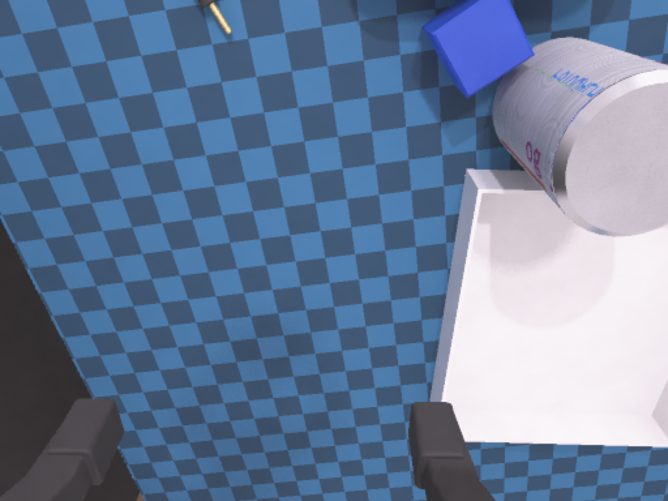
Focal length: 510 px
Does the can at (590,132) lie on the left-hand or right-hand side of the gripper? Right.
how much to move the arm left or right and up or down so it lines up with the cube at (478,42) Right 8.7 centimetres and up 5.1 centimetres.
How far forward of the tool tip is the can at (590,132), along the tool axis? 12.3 centimetres.
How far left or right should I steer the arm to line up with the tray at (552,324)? Right 18.0 centimetres.
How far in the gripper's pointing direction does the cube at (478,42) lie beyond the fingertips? 19.5 centimetres.
